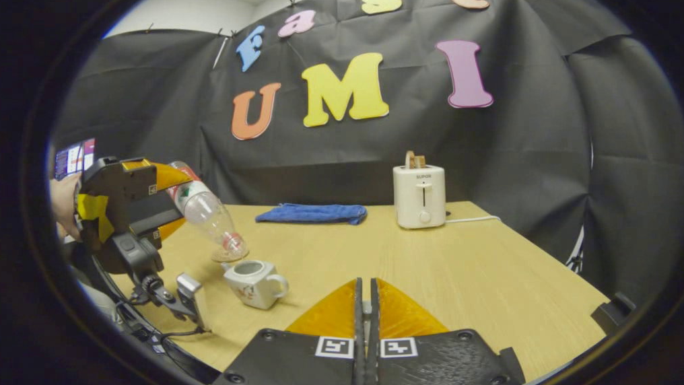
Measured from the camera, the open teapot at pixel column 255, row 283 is 0.218 meters away.
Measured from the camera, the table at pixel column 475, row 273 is 0.255 meters away.
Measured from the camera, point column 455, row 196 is 0.671 meters away.
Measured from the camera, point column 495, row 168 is 0.562 meters away.
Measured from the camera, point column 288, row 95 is 0.850 meters away.
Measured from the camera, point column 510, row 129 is 0.495 meters away.
